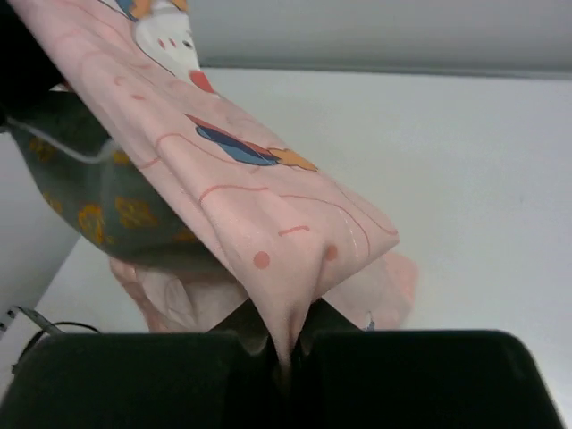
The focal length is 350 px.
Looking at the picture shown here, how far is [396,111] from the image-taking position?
1.935ft

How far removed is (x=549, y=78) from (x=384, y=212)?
1.073ft

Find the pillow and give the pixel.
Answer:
[99,210]

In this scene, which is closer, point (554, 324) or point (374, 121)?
point (554, 324)

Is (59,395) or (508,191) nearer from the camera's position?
(59,395)

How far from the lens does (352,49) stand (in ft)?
2.34

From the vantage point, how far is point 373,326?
43.9 centimetres

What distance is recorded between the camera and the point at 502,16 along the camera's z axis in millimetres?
547

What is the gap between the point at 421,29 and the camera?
2.035 ft

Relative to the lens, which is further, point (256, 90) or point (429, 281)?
point (256, 90)

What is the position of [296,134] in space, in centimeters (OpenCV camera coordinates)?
(1.6, -14.5, 64.7)

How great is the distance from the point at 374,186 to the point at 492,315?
23.6 cm

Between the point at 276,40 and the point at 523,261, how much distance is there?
63.9cm

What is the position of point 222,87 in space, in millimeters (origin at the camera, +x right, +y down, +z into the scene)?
(-142, -278, 776)

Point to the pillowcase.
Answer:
[269, 215]

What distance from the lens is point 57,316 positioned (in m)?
0.67

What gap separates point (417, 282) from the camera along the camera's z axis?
465mm

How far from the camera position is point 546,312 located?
1.330 ft

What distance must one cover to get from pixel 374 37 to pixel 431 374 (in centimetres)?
74.4
